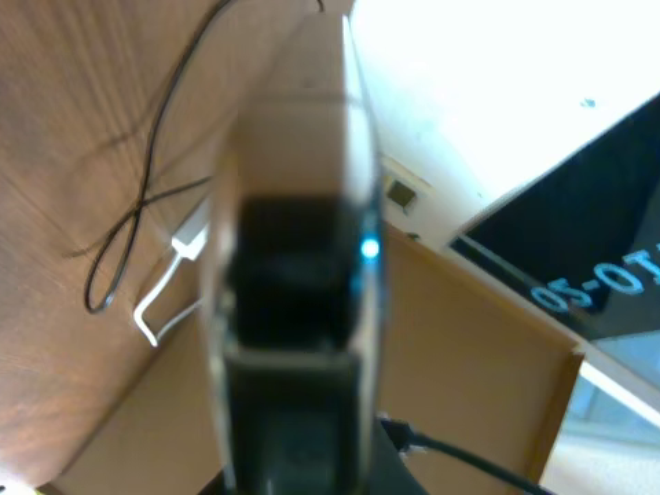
(1) Tell me whether the spot at pixel column 448, row 245 is closer to the camera than the spot at pixel column 451, row 143. (yes/no)
Solution: no
(2) What's the camera depth reading for the spot at pixel column 652, row 70? Measure in millimetres.
Solution: 491
(3) Tell me the distance from the camera to the spot at pixel column 486, row 102. Measure in millimetres.
Solution: 646
(4) Figure out whether the spot at pixel column 162, row 442 or the spot at pixel column 29, row 410 is nearer the camera.
Solution: spot at pixel column 29, row 410
(5) What's the depth of the spot at pixel column 527, row 277 in this frame? Measure in millimetres.
Solution: 1012
